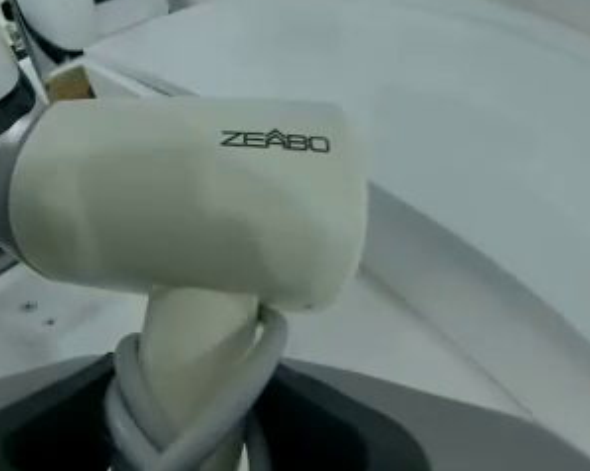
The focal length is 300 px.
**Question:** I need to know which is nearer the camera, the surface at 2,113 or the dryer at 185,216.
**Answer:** The dryer at 185,216.

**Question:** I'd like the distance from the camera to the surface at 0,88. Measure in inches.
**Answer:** About 19.7 in.

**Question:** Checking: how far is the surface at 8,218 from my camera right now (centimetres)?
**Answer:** About 6.6 cm.

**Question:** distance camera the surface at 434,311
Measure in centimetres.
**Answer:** About 22.6 cm.

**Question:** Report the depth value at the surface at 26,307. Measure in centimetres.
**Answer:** About 17.2 cm.

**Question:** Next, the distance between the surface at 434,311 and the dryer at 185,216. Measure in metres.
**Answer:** About 0.209 m.

